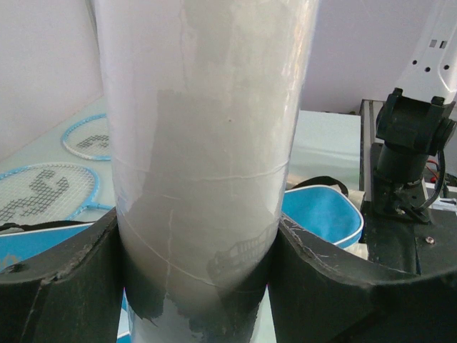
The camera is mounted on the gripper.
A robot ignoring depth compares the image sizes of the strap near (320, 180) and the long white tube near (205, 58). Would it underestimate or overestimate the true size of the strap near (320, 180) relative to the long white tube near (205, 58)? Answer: underestimate
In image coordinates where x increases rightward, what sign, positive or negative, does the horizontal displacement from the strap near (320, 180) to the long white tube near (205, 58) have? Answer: negative
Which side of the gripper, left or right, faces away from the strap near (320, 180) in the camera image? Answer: left
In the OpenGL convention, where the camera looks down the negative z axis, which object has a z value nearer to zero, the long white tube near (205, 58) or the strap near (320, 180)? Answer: the long white tube
